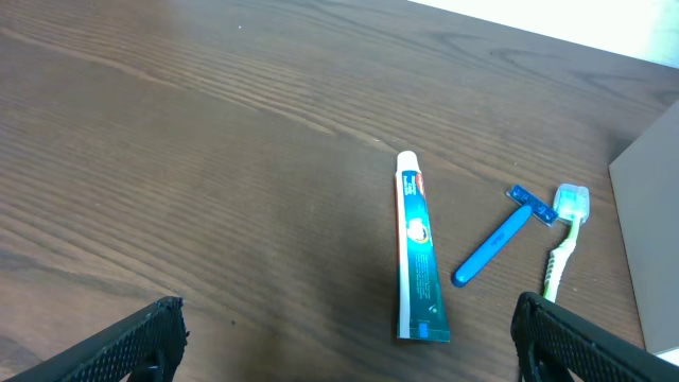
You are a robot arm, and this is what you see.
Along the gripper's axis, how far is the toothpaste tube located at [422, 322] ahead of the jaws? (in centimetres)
8.2cm

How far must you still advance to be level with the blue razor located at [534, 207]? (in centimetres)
17.4cm

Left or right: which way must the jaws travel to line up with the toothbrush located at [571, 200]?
right

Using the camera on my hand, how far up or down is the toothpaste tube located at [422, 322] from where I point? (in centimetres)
9.1cm down

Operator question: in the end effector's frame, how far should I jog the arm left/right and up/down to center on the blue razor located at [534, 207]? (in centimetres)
15.6cm to the right; 6.2cm down

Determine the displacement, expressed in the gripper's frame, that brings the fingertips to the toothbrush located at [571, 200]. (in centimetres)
18.9cm to the right; 5.7cm down; 17.9cm forward

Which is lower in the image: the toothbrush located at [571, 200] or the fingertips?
the fingertips

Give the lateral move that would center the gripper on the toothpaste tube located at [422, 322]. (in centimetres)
5.0cm to the right

